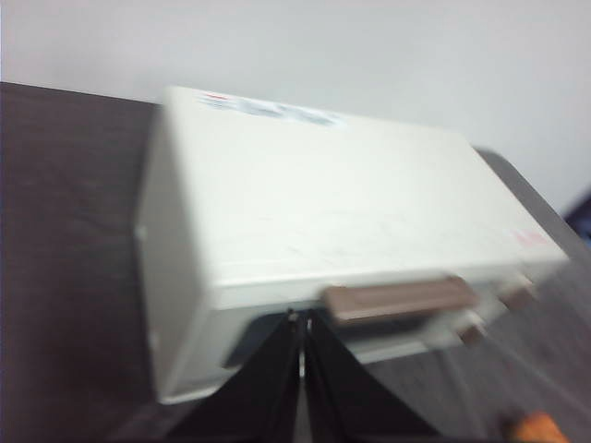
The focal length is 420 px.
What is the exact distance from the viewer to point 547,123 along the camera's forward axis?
1053 mm

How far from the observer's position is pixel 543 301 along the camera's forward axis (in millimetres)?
710

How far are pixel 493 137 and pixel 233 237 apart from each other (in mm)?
949

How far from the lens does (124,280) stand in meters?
0.445

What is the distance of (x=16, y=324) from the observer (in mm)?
375

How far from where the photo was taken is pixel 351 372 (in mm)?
84

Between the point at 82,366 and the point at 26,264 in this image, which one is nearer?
the point at 82,366

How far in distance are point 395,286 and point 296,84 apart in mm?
514

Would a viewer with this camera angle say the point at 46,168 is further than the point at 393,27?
No

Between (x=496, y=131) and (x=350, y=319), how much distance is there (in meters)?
0.909

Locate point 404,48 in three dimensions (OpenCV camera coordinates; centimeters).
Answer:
(17.9, -30.7, 74.5)

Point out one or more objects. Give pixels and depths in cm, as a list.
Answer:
- oven (323,222): 30.8 cm
- handle (399,301): 29.8 cm

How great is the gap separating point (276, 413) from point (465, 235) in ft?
1.077

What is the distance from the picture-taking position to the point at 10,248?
1.384 ft

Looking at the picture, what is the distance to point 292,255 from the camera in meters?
0.273

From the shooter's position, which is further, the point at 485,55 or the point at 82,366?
the point at 485,55

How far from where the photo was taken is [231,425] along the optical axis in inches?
2.71

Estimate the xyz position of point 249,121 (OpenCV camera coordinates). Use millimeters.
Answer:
(-46, -88, 367)
